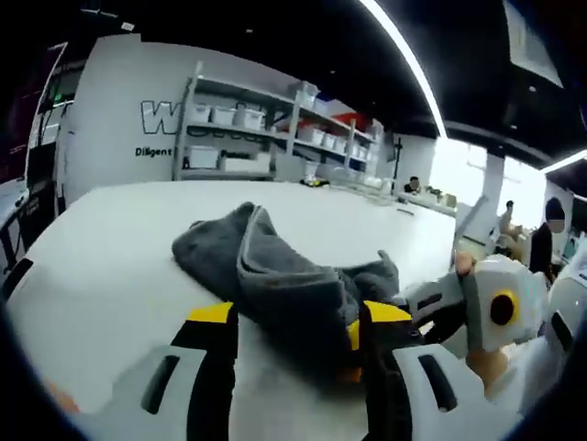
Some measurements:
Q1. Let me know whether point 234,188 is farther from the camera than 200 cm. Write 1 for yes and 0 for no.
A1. 0

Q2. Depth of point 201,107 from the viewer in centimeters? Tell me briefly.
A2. The depth of point 201,107 is 179 cm.

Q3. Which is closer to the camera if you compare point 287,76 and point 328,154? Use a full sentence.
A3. Between point 287,76 and point 328,154, the one that comes first in depth is point 287,76.

